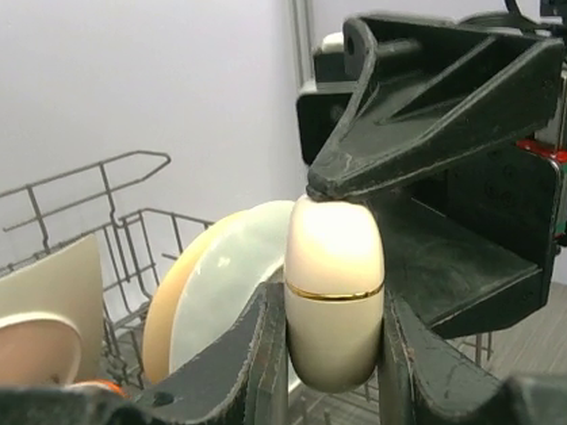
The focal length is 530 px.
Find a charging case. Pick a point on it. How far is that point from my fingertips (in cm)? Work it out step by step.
Where the fingertips would meet: at (335, 300), depth ≈ 14.9 cm
Charging case: at (334, 280), depth ≈ 11.1 cm
Forward = object depth − fingertip depth = 11.1 − 14.9 = -3.8 cm
Right of the fingertips ≈ 0.1 cm
Down from the fingertips ≈ -0.9 cm
Distance = √(forward² + right² + down²) = √((-3.8)² + 0.1² + (-0.9)²) = 3.9 cm
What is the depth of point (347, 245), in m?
0.113
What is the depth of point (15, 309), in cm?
38.0
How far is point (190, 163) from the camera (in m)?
0.819
